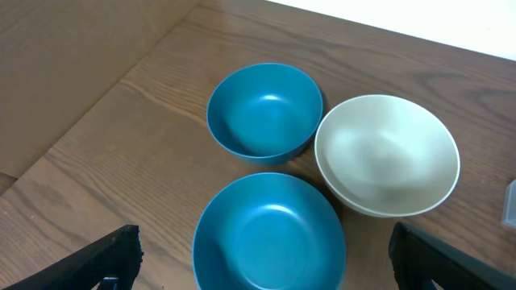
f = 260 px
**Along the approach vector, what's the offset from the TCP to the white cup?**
The white cup: 0.265 m.

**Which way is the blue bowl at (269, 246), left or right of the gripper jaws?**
From what I can see, right.

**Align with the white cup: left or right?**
My answer: right.

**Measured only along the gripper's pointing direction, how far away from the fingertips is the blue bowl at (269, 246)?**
About 0.176 m.

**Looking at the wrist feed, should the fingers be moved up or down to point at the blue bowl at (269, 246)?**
The answer is down.

